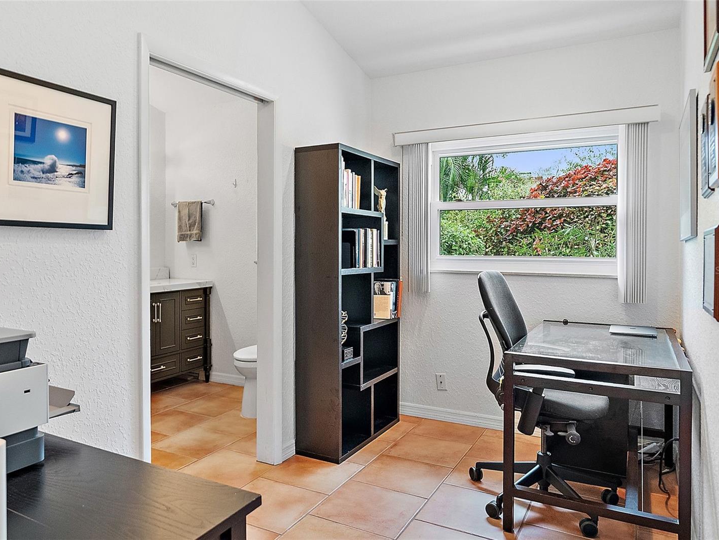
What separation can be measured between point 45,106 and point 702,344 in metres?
2.39

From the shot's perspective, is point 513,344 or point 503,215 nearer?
point 513,344

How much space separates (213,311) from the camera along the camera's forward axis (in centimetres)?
466

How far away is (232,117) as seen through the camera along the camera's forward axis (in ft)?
14.9

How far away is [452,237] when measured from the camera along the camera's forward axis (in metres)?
3.78

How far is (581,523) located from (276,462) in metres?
1.57

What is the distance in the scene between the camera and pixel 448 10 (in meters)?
3.03

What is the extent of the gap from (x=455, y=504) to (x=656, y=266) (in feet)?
5.94

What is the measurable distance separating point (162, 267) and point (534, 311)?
3297 millimetres

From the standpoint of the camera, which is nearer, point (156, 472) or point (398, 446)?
point (156, 472)

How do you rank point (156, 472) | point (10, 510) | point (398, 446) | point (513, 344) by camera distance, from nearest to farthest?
point (10, 510) < point (156, 472) < point (513, 344) < point (398, 446)

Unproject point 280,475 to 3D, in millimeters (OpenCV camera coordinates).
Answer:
(-423, 1097, 2781)

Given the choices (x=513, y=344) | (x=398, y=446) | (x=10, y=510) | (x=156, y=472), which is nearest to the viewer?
(x=10, y=510)

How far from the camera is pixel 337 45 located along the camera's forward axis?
3.50 meters

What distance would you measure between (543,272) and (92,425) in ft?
8.97

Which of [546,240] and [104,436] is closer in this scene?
[104,436]

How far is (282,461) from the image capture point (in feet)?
9.71

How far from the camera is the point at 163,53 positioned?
222cm

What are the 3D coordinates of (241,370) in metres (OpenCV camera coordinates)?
(-0.82, 0.70, 3.62)

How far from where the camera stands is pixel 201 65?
2.40m

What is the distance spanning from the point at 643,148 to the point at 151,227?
398 centimetres

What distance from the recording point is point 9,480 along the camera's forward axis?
1.09 meters

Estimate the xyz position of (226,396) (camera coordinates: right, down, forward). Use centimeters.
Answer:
(-109, 104, 428)
